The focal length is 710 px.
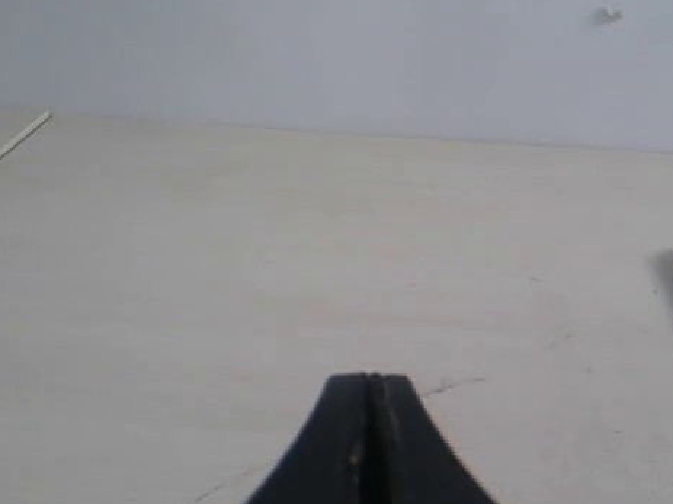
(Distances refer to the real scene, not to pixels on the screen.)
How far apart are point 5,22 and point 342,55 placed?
0.31 metres

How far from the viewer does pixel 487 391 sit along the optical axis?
39.2 centimetres

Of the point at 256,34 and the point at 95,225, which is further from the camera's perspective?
the point at 256,34

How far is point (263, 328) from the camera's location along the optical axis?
438 millimetres

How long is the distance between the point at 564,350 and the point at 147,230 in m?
0.31

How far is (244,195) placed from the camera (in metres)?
0.58

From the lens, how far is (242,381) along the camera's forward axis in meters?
0.40

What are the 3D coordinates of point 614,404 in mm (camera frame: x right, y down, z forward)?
(150, 82, 385)

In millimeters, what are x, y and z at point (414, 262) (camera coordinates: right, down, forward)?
(56, 7, 503)

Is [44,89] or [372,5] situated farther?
[44,89]

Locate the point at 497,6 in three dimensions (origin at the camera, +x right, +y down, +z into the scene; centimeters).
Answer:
(13.9, -21.2, 60.9)

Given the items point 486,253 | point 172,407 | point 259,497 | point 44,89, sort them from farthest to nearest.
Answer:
point 44,89
point 486,253
point 172,407
point 259,497

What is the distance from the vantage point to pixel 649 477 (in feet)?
1.13

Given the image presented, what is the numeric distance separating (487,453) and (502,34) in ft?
1.32

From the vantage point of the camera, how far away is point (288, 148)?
0.66 m

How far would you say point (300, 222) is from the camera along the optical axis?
546 millimetres

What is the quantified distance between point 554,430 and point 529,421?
0.01 meters

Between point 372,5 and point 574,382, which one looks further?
point 372,5

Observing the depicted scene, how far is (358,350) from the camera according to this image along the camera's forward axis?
1.384 feet

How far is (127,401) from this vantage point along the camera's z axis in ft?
1.27

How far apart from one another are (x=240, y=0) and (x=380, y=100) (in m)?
0.15

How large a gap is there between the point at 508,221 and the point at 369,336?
0.591 feet

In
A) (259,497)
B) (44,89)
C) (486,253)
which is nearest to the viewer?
(259,497)
